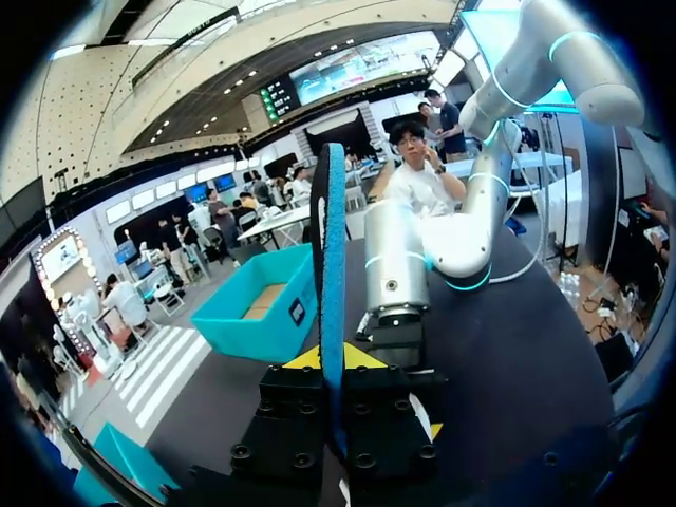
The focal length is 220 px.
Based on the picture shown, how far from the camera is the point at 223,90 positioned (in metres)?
4.06

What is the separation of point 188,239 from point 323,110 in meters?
5.15

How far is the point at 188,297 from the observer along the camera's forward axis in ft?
11.64

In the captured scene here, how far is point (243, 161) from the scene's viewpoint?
263.17 inches

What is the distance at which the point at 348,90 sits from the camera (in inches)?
195.41

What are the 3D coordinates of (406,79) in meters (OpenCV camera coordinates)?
(1.927, -4.920, 4.438)

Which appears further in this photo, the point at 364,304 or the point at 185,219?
the point at 185,219

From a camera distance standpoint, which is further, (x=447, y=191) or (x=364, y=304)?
(x=447, y=191)

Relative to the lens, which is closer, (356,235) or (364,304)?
(364,304)

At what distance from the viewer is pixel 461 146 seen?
84.95 inches

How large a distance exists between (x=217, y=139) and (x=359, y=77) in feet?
16.81

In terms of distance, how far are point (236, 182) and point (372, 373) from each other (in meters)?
7.75

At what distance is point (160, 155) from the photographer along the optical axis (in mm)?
4622

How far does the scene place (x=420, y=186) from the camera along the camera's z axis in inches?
46.27

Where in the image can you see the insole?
[335,265]

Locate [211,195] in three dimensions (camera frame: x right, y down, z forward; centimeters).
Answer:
(-224.5, -114.1, 348.7)

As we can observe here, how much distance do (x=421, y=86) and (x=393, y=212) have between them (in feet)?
21.82

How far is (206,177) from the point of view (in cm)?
589.4
